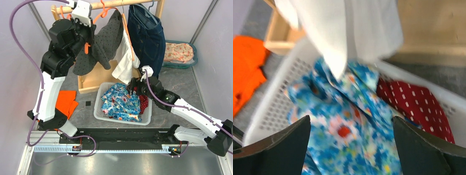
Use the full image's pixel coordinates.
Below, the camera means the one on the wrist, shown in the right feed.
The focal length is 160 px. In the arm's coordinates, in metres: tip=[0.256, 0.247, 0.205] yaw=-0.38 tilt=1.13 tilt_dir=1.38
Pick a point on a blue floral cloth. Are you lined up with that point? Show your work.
Blue floral cloth: pixel (346, 143)
Spot straight below the gripper: (378, 125)
Offset right in the image ≈ -0.049 m
Offset up in the image ≈ -0.026 m
Image right, in the arm's axes = (cos(yaw), sin(yaw)) = (cos(-0.38), sin(-0.38)) = (0.929, -0.371)
Image up, in the arm's axes = (-sin(yaw), cos(yaw)) = (0.371, 0.929)
Move = offset right × image right + offset up × image up = -0.049 × (0.929, -0.371) + (-0.026) × (0.371, 0.929) = (-0.055, -0.006) m
New position = tip + move = (0.256, 0.247) + (-0.055, -0.006) = (0.201, 0.241) m
Distance to move = √((-0.055)² + (-0.006)²) = 0.055 m
Lined up (within 0.02 m)? 0.055 ≥ 0.02, so no
